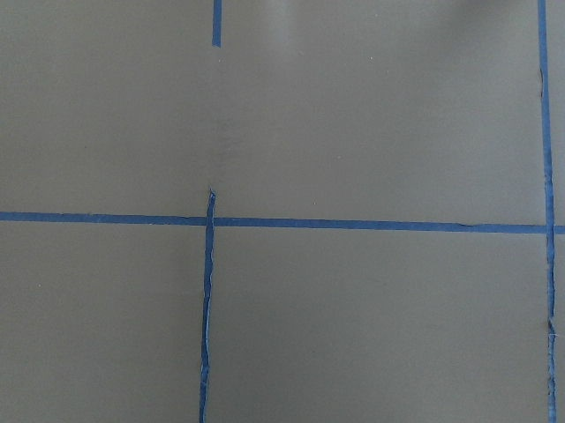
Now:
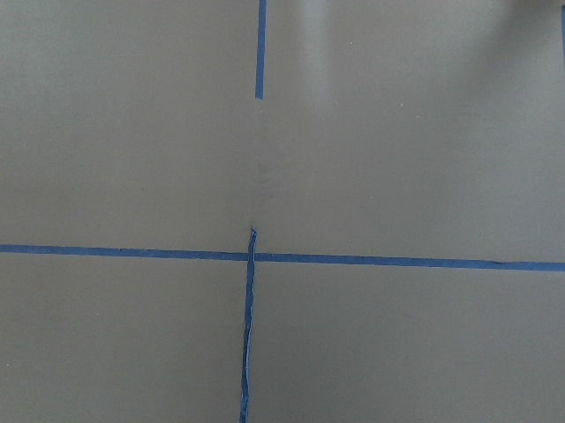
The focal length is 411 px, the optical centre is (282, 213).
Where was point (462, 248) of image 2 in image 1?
[429, 211]
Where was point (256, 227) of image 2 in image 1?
[215, 190]
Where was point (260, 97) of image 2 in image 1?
[218, 45]
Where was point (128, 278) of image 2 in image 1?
[73, 246]
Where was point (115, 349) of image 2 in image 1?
[61, 323]
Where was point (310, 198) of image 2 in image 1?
[273, 158]
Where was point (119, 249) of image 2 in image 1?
[61, 214]
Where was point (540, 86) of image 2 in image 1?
[513, 42]
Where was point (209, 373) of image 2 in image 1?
[166, 344]
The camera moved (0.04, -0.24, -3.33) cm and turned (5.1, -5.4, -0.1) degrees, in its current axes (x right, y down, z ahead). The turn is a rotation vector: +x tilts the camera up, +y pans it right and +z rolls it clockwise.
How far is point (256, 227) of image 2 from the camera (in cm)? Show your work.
Same point in image 1: (215, 190)
Lens distortion: small
Without the rotation = (215, 190) rotated by (-5.1, 5.4, 0.1) degrees = (254, 227)
Shift in x = 254 − 256 = -2 px, too small to triangulate
Depth ≈ 50.9 cm
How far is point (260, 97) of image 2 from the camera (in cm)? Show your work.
Same point in image 1: (218, 45)
Lens distortion: small
Without the rotation = (218, 45) rotated by (-5.1, 5.4, 0.1) degrees = (259, 88)
Shift in y = 88 − 97 = -9 px, too small to triangulate
Depth ≈ 53.6 cm
